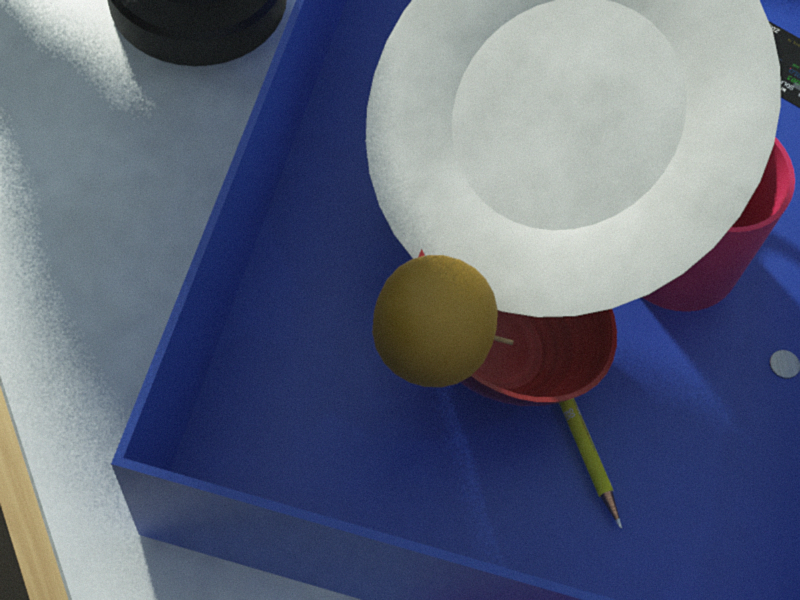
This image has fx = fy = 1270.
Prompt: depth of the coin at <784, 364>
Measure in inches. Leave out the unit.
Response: 30.8

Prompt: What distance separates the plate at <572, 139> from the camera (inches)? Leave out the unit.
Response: 27.9

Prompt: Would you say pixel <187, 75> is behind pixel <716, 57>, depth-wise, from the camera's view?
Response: yes

